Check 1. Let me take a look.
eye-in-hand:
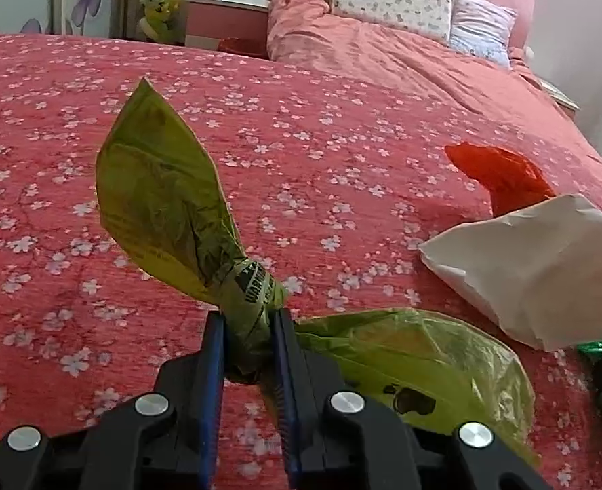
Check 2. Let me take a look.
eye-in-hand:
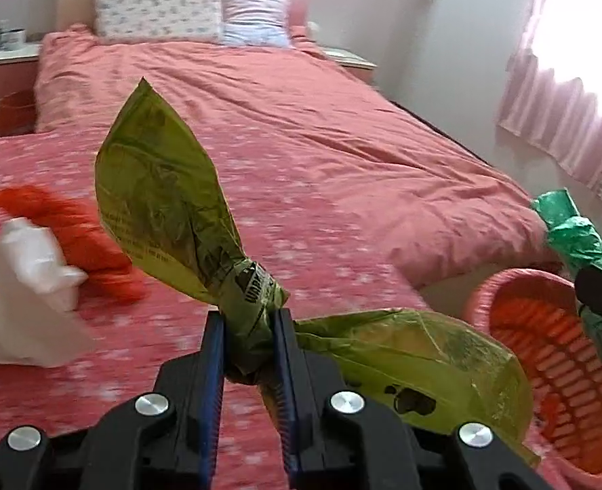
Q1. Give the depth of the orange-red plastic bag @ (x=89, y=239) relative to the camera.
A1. 247 mm

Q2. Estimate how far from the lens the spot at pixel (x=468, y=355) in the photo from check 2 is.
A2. 109 mm

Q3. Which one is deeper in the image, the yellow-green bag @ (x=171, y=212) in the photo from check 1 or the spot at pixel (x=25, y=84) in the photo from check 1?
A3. the spot at pixel (x=25, y=84) in the photo from check 1

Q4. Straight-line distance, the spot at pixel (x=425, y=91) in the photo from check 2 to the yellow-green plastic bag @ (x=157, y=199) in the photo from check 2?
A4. 3302 mm

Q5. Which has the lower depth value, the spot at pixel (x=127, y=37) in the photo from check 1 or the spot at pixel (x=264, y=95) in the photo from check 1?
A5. the spot at pixel (x=264, y=95) in the photo from check 1

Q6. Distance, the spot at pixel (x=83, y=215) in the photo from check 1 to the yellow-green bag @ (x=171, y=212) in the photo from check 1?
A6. 103 mm

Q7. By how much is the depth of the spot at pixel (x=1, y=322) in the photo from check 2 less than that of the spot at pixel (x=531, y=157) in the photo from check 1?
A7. 248 mm

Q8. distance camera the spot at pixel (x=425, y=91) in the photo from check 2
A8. 3031 mm

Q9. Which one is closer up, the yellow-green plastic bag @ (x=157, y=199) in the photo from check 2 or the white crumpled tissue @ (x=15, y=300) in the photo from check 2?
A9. the yellow-green plastic bag

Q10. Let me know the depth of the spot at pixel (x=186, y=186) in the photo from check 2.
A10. 122 mm

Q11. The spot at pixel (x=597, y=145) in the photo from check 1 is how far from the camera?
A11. 2634 mm

